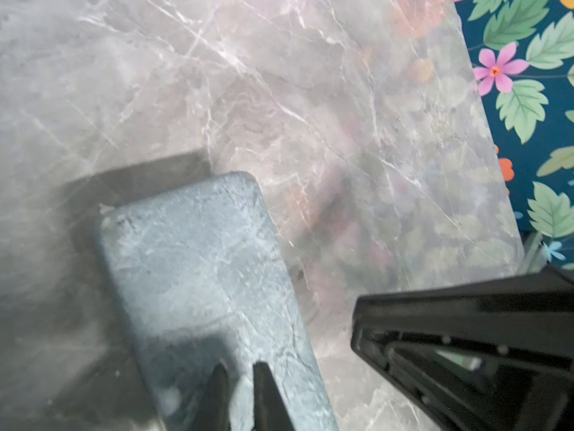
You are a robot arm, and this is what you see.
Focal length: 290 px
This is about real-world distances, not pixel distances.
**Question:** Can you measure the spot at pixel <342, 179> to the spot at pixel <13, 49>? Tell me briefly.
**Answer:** The distance is about 182 mm.

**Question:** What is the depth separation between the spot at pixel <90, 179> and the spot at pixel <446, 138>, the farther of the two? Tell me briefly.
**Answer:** I'd say 216 mm.

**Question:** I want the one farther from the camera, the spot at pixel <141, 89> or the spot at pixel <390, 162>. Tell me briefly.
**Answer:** Farther: the spot at pixel <390, 162>

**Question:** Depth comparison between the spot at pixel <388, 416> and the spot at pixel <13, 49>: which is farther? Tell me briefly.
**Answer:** The spot at pixel <388, 416> lies farther out.

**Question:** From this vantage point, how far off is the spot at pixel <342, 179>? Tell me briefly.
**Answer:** Somewhere near 206 mm.

